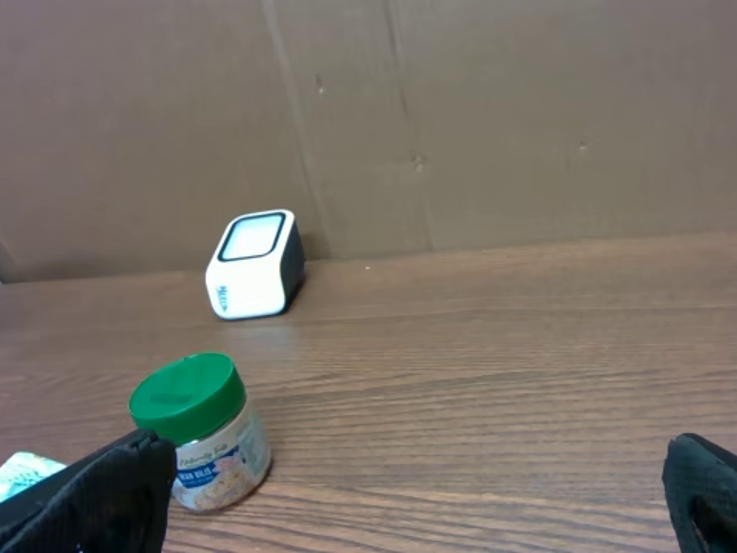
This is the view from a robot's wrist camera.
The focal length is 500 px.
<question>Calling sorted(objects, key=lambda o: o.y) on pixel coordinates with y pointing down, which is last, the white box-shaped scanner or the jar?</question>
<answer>the jar</answer>
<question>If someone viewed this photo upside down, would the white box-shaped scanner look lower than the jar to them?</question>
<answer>yes</answer>
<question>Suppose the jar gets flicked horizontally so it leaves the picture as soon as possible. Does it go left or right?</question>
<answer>left</answer>
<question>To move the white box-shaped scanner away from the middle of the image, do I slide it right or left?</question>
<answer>left</answer>
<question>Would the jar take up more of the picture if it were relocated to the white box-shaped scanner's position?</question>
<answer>no</answer>
